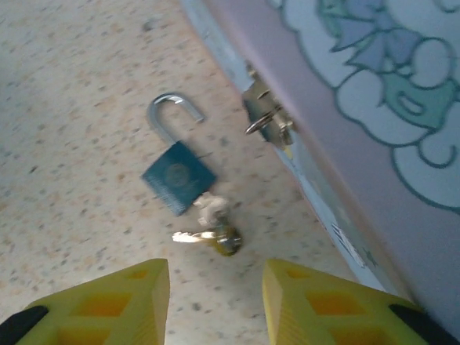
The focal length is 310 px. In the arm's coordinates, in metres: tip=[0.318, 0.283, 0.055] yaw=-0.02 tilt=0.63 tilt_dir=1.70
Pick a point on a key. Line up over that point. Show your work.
Key: pixel (208, 234)
Where the gripper would land: (225, 255)
Error right in the picture ≈ -0.008 m
Error up in the picture ≈ 0.009 m
Picture right, in the arm's axes = (cos(yaw), sin(yaw)) = (cos(-0.02), sin(-0.02)) = (1.000, -0.020)
Picture up, in the arm's axes = (-sin(yaw), cos(yaw)) = (0.020, 1.000)
Move = error right × picture right + error up × picture up = -0.008 × (1.000, -0.020) + 0.009 × (0.020, 1.000) = (-0.008, 0.009) m
New position = tip + move = (0.318, 0.283) + (-0.008, 0.009) = (0.310, 0.292) m
Length of the move = √((-0.008)² + 0.009²) = 0.012 m
Lined up before the move (within 0.02 m)? 0.012 < 0.02, so yes
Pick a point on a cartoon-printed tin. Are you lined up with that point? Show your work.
Cartoon-printed tin: pixel (335, 55)
Where the gripper would land: (225, 255)
Error right in the picture ≈ 0.030 m
Error up in the picture ≈ 0.052 m
Picture right, in the arm's axes = (cos(yaw), sin(yaw)) = (cos(-0.02), sin(-0.02)) = (1.000, -0.020)
Picture up, in the arm's axes = (-sin(yaw), cos(yaw)) = (0.020, 1.000)
Move = error right × picture right + error up × picture up = 0.030 × (1.000, -0.020) + 0.052 × (0.020, 1.000) = (0.031, 0.051) m
New position = tip + move = (0.318, 0.283) + (0.031, 0.051) = (0.349, 0.334) m
Length of the move = √(0.031² + 0.051²) = 0.060 m
Lined up (within 0.02 m)? 0.060 ≥ 0.02, so no
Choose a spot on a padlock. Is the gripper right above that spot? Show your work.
Padlock: pixel (179, 176)
Where the gripper would land: (225, 255)
Error right in the picture ≈ -0.020 m
Error up in the picture ≈ 0.034 m
Picture right, in the arm's axes = (cos(yaw), sin(yaw)) = (cos(-0.02), sin(-0.02)) = (1.000, -0.020)
Picture up, in the arm's axes = (-sin(yaw), cos(yaw)) = (0.020, 1.000)
Move = error right × picture right + error up × picture up = -0.020 × (1.000, -0.020) + 0.034 × (0.020, 1.000) = (-0.019, 0.034) m
New position = tip + move = (0.318, 0.283) + (-0.019, 0.034) = (0.299, 0.317) m
Length of the move = √((-0.019)² + 0.034²) = 0.039 m
Lined up (within 0.02 m)? 0.039 ≥ 0.02, so no
